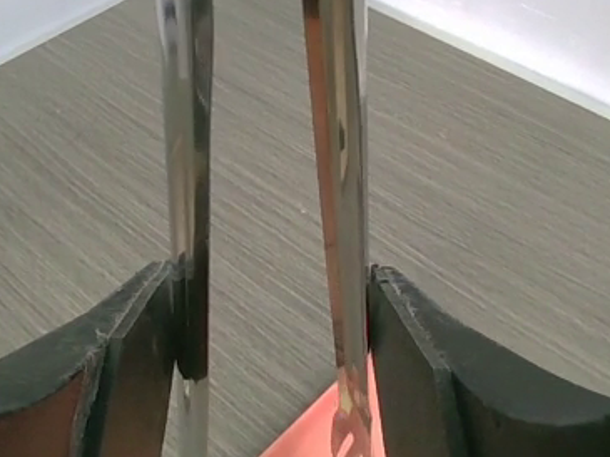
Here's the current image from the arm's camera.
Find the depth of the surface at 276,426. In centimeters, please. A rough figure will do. Its depth is about 34 cm.
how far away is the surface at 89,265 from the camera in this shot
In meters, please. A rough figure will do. Roughly 0.39 m.
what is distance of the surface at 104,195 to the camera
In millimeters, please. Approximately 429 mm.
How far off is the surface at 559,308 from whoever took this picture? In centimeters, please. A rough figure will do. It's roughly 39 cm from the lens.
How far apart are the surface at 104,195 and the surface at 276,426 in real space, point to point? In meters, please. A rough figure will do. approx 0.19 m
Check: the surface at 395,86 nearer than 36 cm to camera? nope
